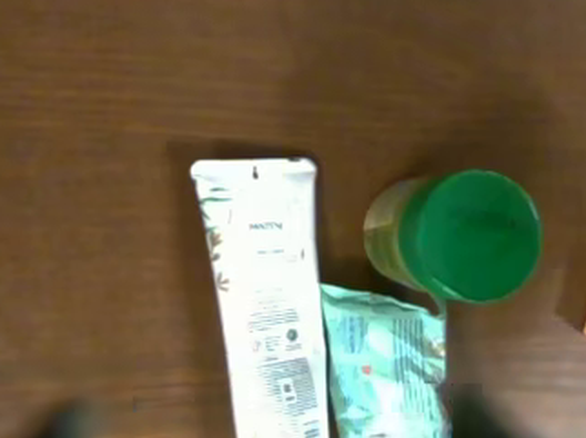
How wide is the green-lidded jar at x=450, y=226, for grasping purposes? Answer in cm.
~6.1 cm
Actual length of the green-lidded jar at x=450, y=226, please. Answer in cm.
~9.7 cm
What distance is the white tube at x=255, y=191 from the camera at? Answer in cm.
~33.9 cm
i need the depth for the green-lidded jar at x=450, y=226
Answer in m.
~0.289 m
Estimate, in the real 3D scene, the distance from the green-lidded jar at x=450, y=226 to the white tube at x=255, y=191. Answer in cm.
~10.9 cm
